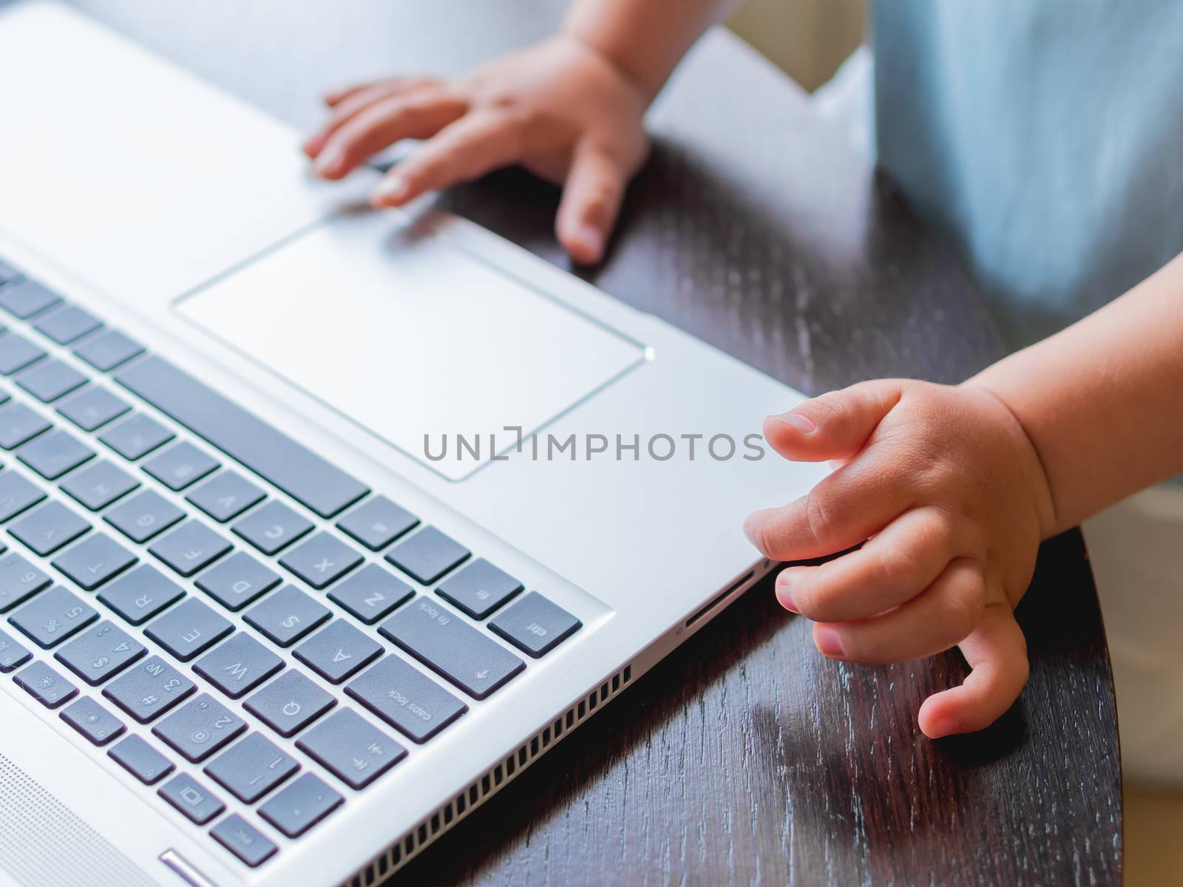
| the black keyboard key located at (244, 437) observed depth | 51.4 centimetres |
